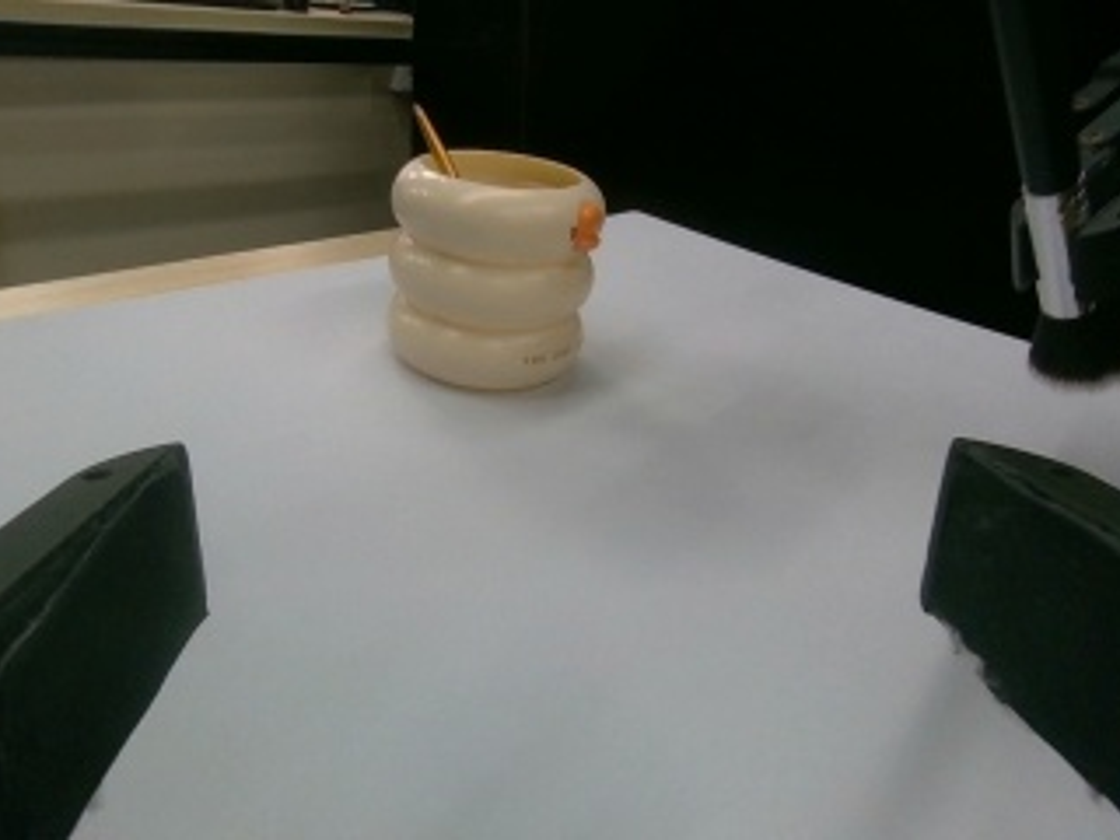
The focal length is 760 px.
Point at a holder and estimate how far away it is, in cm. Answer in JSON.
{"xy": [498, 267], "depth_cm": 34.3}
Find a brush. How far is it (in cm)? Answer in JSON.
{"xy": [1051, 194], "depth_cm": 18.8}
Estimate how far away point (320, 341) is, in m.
0.406
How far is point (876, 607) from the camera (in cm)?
26.8
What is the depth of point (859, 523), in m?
0.312
